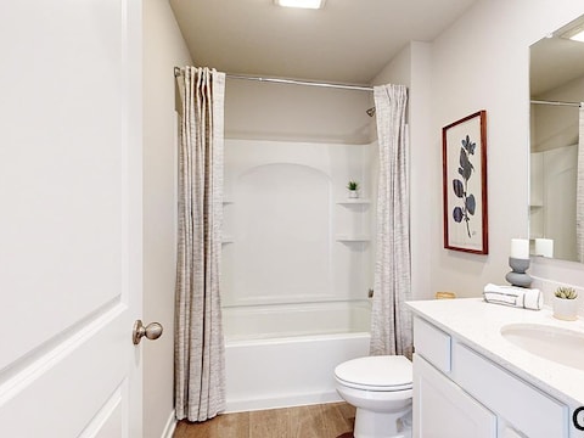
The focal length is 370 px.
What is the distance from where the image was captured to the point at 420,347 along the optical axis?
1.53 metres

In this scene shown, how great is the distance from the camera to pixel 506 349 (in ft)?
3.43

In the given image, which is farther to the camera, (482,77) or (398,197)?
(398,197)

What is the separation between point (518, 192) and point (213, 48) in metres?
2.24

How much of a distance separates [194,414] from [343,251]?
1.84 meters

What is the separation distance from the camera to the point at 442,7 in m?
2.06

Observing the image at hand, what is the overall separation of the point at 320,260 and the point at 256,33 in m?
1.98

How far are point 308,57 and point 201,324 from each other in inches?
81.4

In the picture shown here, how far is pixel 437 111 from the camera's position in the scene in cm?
240

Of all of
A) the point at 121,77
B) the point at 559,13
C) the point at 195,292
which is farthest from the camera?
the point at 195,292

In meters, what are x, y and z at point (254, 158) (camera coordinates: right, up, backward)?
(-0.32, 0.54, -3.36)

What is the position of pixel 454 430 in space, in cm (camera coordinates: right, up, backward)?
(58, -75, -127)

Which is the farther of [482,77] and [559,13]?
[482,77]

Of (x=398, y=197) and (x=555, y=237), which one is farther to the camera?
(x=398, y=197)

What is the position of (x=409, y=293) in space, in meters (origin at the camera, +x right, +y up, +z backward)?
(0.82, -0.52, -2.48)

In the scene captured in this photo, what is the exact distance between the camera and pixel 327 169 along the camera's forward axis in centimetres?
344

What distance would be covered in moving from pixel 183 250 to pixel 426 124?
5.94 ft

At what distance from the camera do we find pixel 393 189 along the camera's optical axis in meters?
2.51

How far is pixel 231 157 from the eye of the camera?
334 centimetres

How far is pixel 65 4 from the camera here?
2.16 ft

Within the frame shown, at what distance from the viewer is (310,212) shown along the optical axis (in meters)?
3.50

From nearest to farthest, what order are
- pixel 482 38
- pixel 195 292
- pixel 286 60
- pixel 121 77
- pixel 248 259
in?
pixel 121 77 < pixel 482 38 < pixel 195 292 < pixel 286 60 < pixel 248 259

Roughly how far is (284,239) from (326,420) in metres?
1.61
